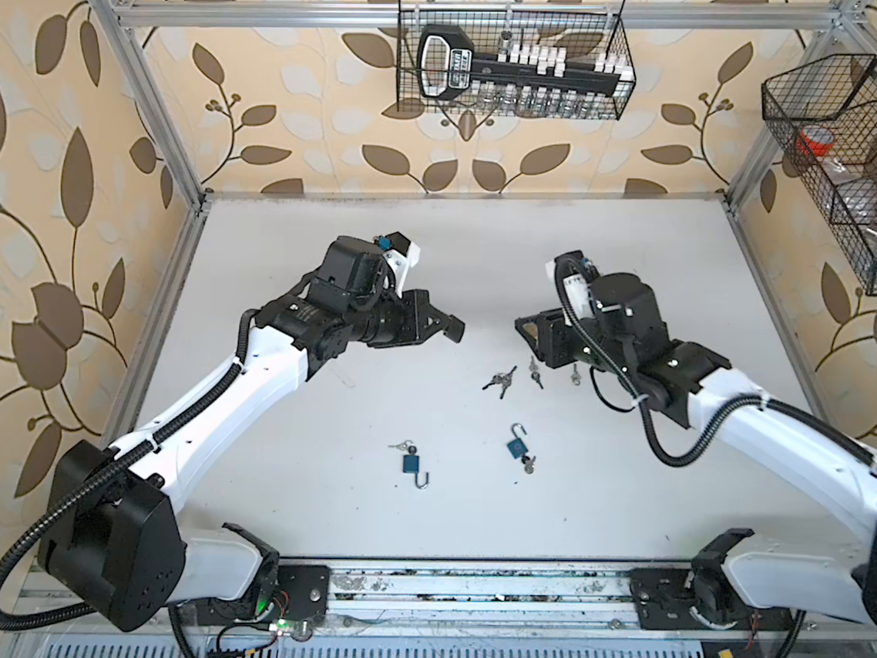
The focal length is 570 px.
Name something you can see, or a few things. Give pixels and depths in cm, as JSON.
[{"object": "black padlock silver keys", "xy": [503, 379], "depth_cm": 95.6}]
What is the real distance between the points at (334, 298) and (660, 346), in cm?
37.0
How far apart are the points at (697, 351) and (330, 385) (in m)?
0.591
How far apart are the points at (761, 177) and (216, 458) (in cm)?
117.7
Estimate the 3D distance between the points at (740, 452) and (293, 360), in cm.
43.9
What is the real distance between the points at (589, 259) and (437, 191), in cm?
59.6
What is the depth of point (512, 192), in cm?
126.6
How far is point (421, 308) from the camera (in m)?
0.702
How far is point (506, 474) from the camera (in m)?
0.863
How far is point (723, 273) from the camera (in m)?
1.107
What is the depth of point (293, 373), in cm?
54.8
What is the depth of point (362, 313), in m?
0.666
